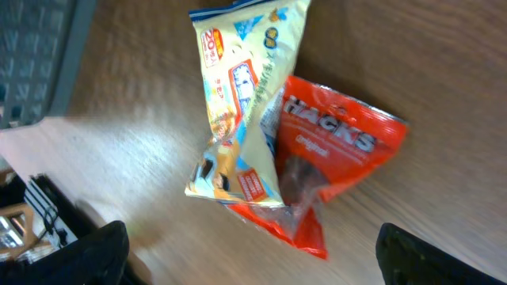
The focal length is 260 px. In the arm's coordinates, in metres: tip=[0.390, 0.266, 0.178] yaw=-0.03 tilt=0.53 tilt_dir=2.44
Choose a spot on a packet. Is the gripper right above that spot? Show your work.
Packet: at (341, 137)
Where the gripper would land: (318, 167)
Offset right in the picture ≈ 0.014 m
Offset up in the picture ≈ 0.024 m
Picture right, in the arm's axes = (cos(yaw), sin(yaw)) = (cos(-0.03), sin(-0.03)) = (1.000, -0.030)
Picture up, in the arm's axes = (-sin(yaw), cos(yaw)) = (0.030, 1.000)
Move = offset right · picture right + offset up · picture up = 0.014 · (1.000, -0.030) + 0.024 · (0.030, 1.000) = (0.015, 0.024) m
Target = tip + move = (0.390, 0.266) + (0.015, 0.024) = (0.405, 0.290) m
Distance to move = √(0.015² + 0.024²) = 0.028 m
Lined up (within 0.02 m)? 0.028 ≥ 0.02, so no
